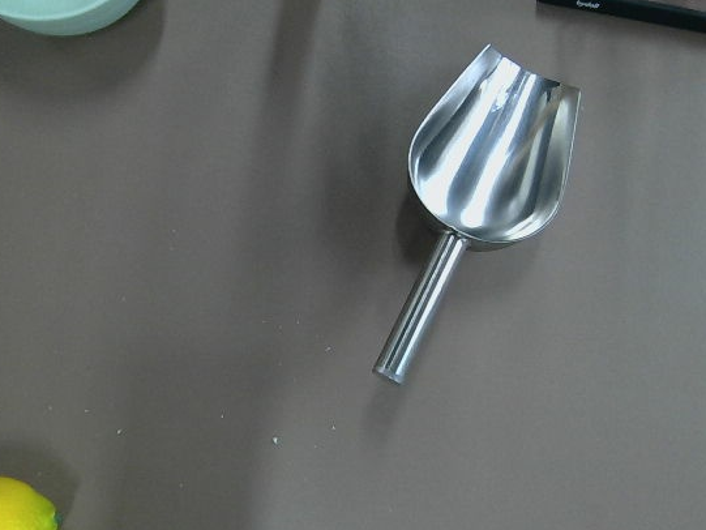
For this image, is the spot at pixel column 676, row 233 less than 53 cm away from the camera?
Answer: Yes
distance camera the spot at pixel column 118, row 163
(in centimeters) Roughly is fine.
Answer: 40 cm
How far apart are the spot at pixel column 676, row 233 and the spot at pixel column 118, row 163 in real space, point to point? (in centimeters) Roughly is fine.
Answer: 37 cm
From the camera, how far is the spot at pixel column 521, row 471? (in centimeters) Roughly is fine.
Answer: 38 cm
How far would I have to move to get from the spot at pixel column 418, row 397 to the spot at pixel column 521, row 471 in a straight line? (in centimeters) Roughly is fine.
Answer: 8 cm
